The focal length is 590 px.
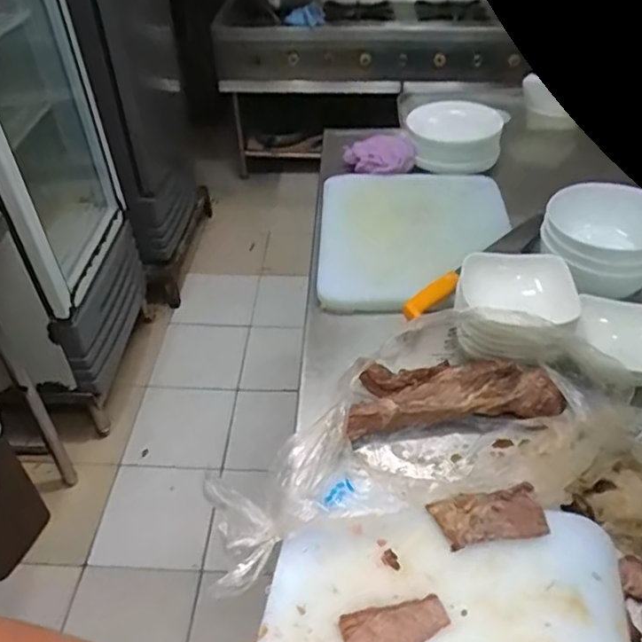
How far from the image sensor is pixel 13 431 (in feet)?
5.336

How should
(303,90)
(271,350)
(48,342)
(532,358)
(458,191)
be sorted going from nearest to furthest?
1. (532,358)
2. (458,191)
3. (48,342)
4. (271,350)
5. (303,90)

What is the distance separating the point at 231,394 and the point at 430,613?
1.341 meters

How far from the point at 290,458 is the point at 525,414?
0.309 m

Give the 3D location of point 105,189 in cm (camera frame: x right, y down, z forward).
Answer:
(-79.7, -48.8, 218.6)

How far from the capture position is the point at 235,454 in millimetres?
1816

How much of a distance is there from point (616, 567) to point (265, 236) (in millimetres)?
2206

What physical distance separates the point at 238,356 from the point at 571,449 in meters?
1.544

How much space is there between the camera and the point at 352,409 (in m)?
0.730

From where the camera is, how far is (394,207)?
113.1 centimetres

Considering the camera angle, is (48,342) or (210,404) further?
(210,404)

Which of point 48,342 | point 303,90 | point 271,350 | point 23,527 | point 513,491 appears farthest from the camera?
point 303,90

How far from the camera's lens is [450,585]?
1.951ft

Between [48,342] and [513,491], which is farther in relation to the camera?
[48,342]

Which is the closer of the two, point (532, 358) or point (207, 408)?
point (532, 358)

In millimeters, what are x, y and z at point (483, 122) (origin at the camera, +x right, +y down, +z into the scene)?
(347, -422, 1255)

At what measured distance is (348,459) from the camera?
0.689 metres

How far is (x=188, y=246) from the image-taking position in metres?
2.376

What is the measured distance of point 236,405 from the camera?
1.822 m

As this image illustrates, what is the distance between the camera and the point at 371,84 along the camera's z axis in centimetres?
258.3

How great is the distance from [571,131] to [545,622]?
1.207 metres

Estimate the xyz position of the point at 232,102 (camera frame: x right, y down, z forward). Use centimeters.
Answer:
(-39.5, -97.7, 263.8)

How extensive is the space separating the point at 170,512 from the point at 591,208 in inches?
50.08
